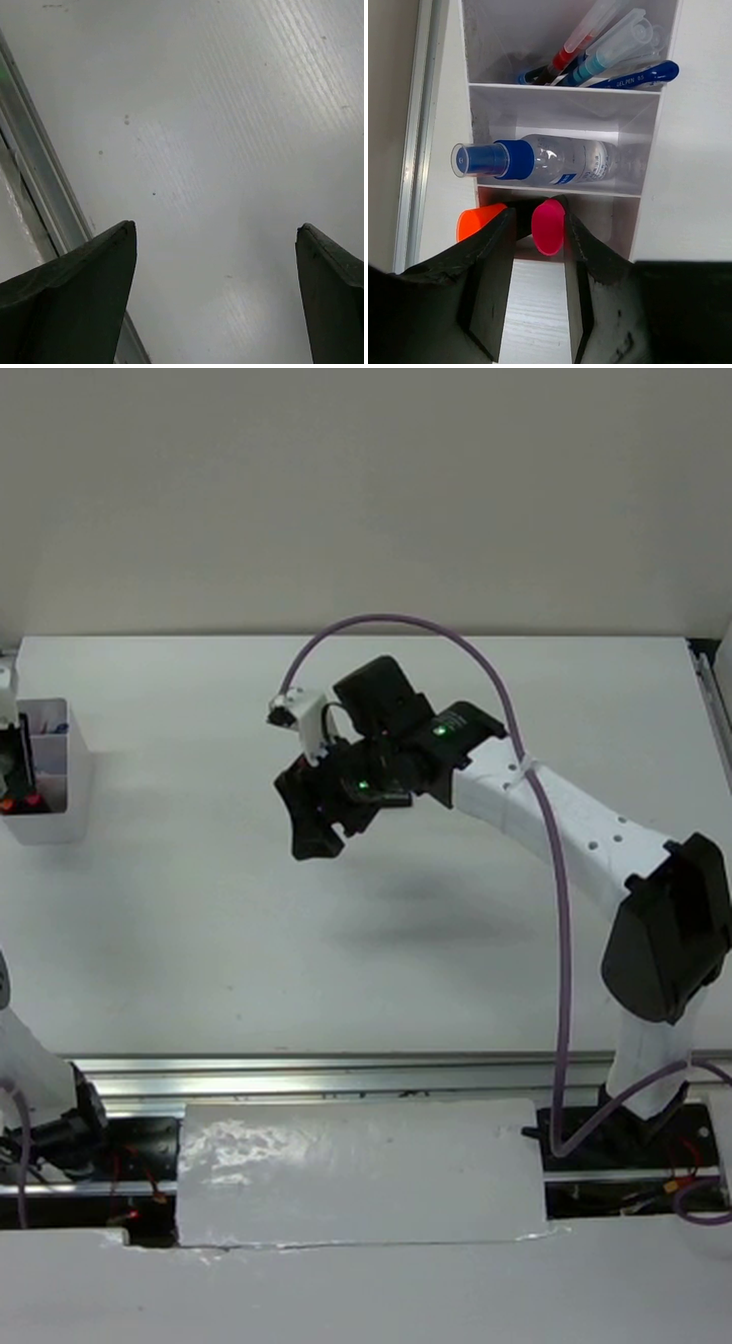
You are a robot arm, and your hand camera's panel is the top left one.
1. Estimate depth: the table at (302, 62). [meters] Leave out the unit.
0.296
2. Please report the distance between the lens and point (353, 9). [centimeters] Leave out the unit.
27.7
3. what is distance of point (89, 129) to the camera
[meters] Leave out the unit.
0.377
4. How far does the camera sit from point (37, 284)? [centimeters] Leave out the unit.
9.1
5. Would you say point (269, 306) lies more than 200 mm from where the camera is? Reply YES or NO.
YES
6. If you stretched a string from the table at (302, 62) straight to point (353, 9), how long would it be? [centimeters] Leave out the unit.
5.2
